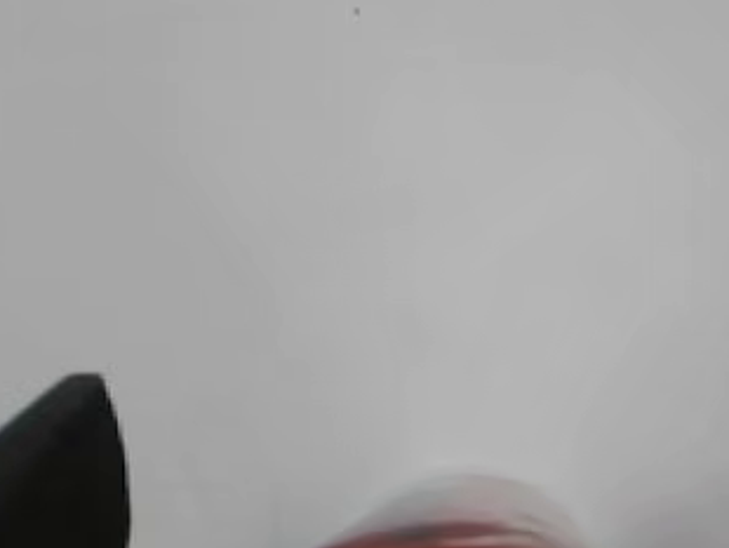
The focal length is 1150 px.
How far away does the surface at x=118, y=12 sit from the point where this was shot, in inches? Looks like 11.0 inches.
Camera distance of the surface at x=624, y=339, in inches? About 9.6 inches.
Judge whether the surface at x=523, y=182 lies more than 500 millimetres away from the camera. No
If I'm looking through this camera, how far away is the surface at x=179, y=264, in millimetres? Maybe 268 millimetres.
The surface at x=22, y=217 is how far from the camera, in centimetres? Estimated at 27.7 centimetres.
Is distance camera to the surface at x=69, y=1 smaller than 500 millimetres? Yes
